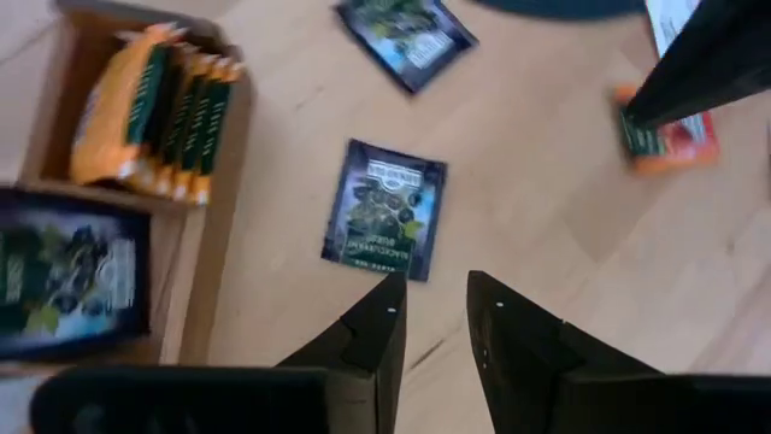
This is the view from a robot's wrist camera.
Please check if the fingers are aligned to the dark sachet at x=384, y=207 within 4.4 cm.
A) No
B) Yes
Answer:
B
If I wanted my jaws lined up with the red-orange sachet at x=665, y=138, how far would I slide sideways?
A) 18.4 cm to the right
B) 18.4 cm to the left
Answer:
A
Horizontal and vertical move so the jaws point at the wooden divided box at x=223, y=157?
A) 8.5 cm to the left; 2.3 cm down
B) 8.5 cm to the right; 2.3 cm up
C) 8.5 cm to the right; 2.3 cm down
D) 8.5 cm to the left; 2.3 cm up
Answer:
D
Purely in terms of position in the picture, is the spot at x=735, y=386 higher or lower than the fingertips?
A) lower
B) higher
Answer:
A
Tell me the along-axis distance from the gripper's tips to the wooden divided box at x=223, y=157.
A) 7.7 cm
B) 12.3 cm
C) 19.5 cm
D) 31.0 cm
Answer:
A
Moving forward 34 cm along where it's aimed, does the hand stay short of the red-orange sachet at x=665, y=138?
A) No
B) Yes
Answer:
A
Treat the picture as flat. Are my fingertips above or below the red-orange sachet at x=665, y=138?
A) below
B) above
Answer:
A
